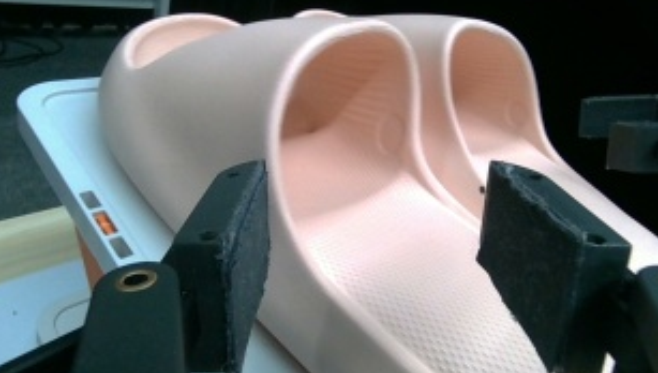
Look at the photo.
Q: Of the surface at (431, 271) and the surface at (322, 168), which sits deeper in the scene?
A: the surface at (322, 168)
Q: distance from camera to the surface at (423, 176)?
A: 186 mm
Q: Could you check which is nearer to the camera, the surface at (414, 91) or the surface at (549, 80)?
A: the surface at (414, 91)
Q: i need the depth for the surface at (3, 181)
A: 1291 mm
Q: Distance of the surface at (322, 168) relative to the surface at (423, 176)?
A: 43 mm
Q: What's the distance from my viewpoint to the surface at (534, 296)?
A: 81 mm
